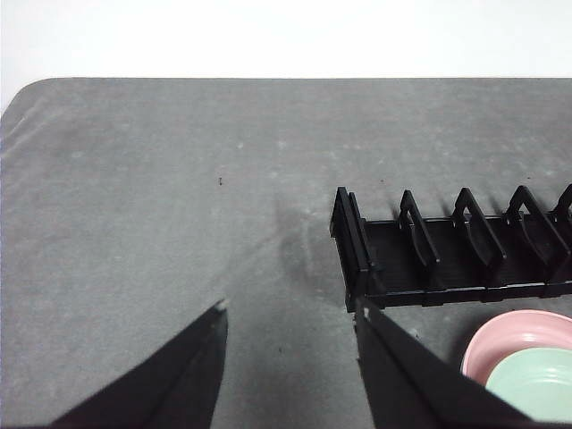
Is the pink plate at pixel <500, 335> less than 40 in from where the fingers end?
yes

